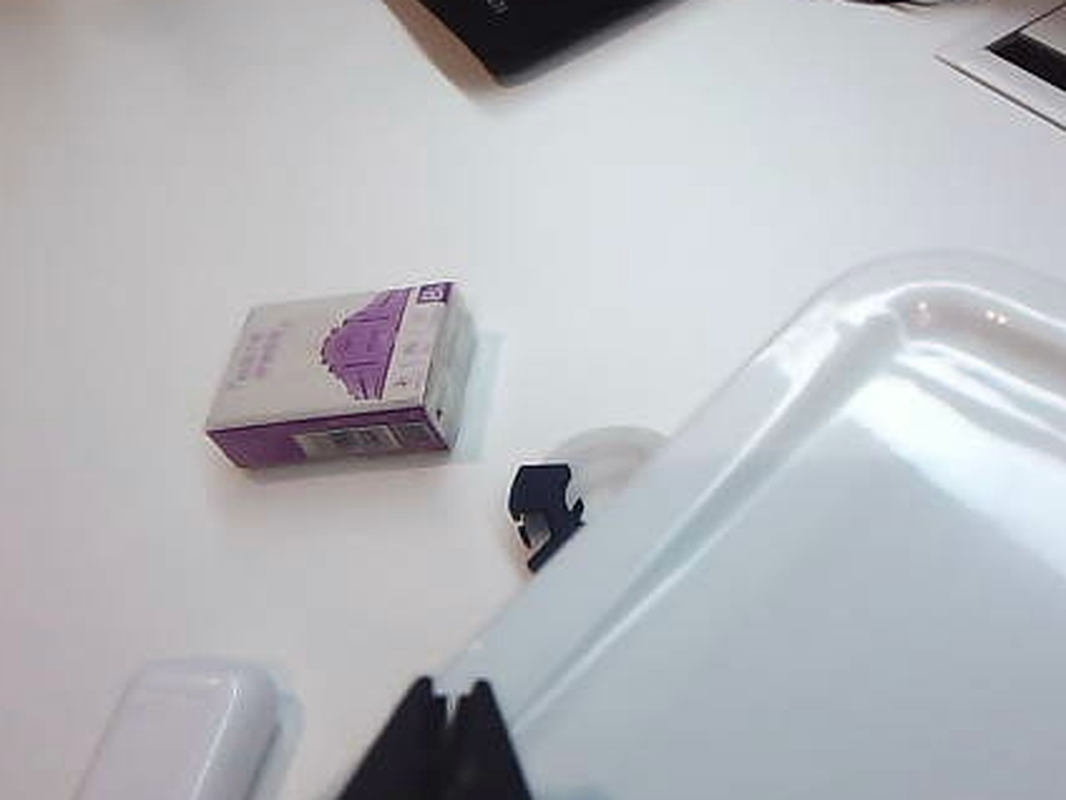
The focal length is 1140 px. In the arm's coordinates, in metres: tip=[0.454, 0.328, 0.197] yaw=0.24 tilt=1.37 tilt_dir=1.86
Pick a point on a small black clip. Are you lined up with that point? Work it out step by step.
Small black clip: pixel (539, 506)
Going straight down, the gripper lands: below the image
Gap right in the image ≈ -0.038 m
Gap up in the image ≈ 0.139 m
Image right, in the arm's axes = (cos(yaw), sin(yaw)) = (cos(0.24), sin(0.24)) = (0.971, 0.238)
Image up, in the arm's axes = (-sin(yaw), cos(yaw)) = (-0.238, 0.971)
Move = gap right × image right + gap up × image up = -0.038 × (0.971, 0.238) + 0.139 × (-0.238, 0.971) = (-0.070, 0.126) m
Goal = tip + move = (0.454, 0.328) + (-0.070, 0.126) = (0.384, 0.454) m
Length of the move = √((-0.070)² + 0.126²) = 0.144 m
Lined up (within 0.02 m)? 0.144 ≥ 0.02, so no
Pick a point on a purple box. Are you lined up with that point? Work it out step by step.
Purple box: pixel (333, 376)
Going straight down, the gripper lands: below the image
Gap right in the image ≈ -0.103 m
Gap up in the image ≈ 0.190 m
Image right, in the arm's axes = (cos(yaw), sin(yaw)) = (cos(0.24), sin(0.24)) = (0.971, 0.238)
Image up, in the arm's axes = (-sin(yaw), cos(yaw)) = (-0.238, 0.971)
Move = gap right × image right + gap up × image up = -0.103 × (0.971, 0.238) + 0.190 × (-0.238, 0.971) = (-0.145, 0.160) m
Goal = tip + move = (0.454, 0.328) + (-0.145, 0.160) = (0.309, 0.488) m
Length of the move = √((-0.145)² + 0.160²) = 0.216 m
Lined up (within 0.02 m)? 0.216 ≥ 0.02, so no
